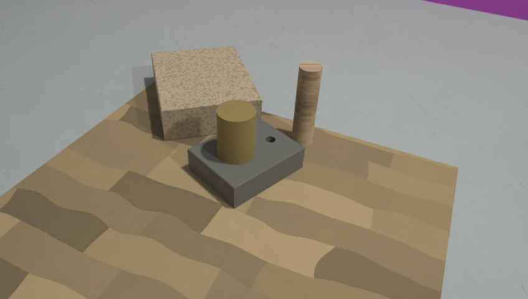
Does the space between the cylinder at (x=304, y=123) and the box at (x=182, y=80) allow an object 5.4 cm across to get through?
no
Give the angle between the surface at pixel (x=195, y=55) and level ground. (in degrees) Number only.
0
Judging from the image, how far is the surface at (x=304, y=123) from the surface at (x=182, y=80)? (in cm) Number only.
12.4
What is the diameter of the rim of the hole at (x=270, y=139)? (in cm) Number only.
0.8
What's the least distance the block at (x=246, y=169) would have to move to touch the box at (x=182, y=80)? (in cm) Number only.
0.9
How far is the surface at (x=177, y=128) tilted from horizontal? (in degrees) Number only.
90
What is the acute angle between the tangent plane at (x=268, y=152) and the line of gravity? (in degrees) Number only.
90
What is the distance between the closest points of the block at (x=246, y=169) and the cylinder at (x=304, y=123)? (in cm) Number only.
1.8
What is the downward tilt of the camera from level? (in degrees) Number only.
39
